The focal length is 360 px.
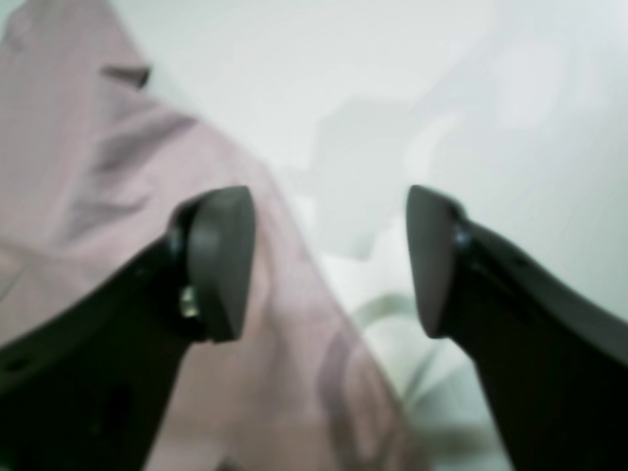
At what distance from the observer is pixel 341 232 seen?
0.16m

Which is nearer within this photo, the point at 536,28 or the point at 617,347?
the point at 617,347

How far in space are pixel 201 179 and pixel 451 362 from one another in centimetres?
14.4

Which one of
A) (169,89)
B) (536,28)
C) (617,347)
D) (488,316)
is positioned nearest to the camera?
(617,347)

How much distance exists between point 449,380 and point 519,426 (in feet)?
0.31

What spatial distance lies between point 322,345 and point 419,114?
0.11m

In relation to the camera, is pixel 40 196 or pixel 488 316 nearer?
pixel 488 316

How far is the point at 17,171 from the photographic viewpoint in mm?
216

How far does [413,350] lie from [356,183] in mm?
78

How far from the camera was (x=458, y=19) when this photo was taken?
0.14 m

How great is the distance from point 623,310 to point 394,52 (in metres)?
0.14

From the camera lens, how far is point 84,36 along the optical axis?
191 millimetres

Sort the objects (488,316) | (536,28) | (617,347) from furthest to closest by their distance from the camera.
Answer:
(536,28) > (488,316) > (617,347)

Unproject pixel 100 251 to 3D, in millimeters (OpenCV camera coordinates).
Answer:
(-117, 9, 201)

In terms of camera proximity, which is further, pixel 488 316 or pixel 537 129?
pixel 537 129

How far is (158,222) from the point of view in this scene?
18.8 cm

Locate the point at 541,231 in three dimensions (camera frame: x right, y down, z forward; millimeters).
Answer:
(89, -1, 137)

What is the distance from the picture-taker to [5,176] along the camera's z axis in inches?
8.63

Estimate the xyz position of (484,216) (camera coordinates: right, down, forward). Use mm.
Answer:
(69, -8, 143)

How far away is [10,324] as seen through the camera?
22.9 cm

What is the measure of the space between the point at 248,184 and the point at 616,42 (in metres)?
0.15

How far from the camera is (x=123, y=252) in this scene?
0.20 meters

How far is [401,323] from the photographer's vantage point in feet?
0.52
